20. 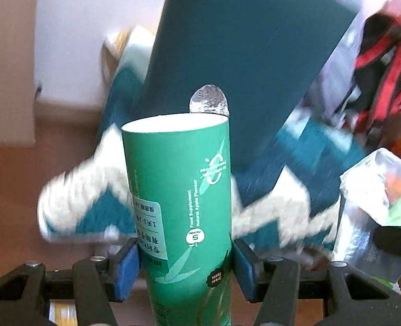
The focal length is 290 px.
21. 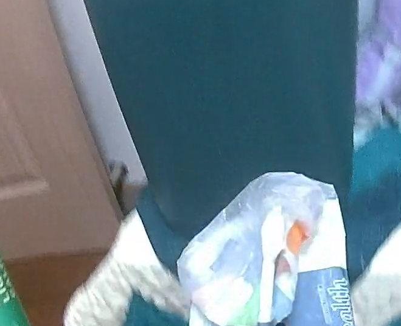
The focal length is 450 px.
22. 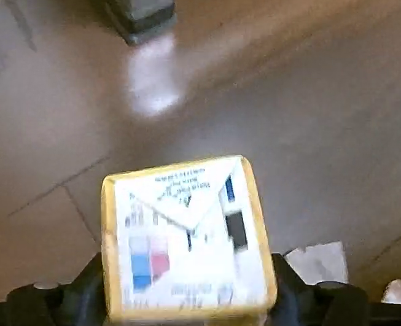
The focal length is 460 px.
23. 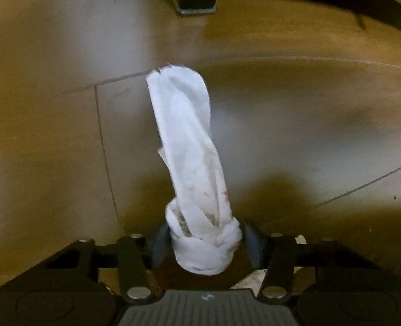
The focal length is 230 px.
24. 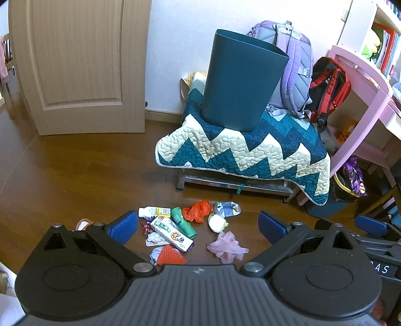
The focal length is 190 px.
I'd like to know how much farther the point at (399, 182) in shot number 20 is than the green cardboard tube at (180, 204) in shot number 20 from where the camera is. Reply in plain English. Roughly 80 millimetres.
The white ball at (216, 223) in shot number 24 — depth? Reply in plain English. About 769 millimetres from the camera.
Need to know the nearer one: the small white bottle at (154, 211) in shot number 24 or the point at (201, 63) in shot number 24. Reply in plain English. Looks like the small white bottle at (154, 211) in shot number 24.
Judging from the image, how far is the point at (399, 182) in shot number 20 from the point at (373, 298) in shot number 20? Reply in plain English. approx 147 millimetres
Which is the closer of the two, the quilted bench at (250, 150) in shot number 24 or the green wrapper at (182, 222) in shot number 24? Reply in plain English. It looks like the quilted bench is nearer.
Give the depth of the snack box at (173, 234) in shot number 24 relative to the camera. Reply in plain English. About 670 millimetres from the camera.
